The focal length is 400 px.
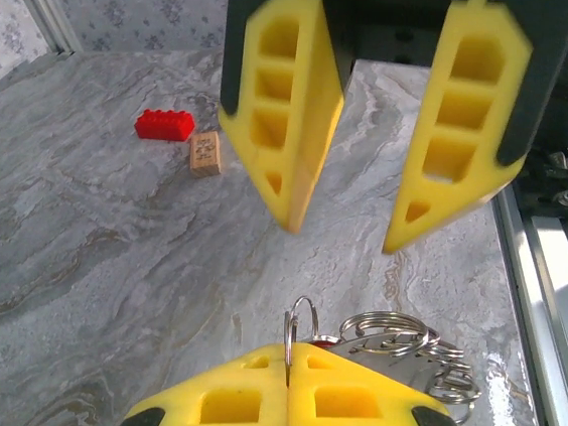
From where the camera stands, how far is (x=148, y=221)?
1.256 feet

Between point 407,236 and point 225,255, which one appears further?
point 225,255

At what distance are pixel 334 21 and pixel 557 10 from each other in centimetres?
5.5

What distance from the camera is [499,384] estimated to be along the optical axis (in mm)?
247

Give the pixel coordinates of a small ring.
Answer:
(287, 331)

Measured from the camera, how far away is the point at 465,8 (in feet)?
0.29

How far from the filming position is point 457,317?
0.922ft

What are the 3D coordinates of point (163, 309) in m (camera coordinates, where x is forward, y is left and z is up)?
(0.312, 0.096, -0.077)

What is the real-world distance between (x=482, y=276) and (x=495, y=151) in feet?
0.79

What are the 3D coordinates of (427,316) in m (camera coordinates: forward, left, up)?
(0.284, -0.103, -0.075)

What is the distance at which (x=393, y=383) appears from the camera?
0.07 m

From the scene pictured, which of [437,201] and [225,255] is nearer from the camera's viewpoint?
[437,201]

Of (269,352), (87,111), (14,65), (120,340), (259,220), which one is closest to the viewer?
(269,352)

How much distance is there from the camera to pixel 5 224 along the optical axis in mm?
402

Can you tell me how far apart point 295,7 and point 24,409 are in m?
0.31

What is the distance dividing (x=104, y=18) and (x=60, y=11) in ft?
0.27

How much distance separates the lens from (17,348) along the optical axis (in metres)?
0.30

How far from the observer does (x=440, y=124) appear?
10.2 cm
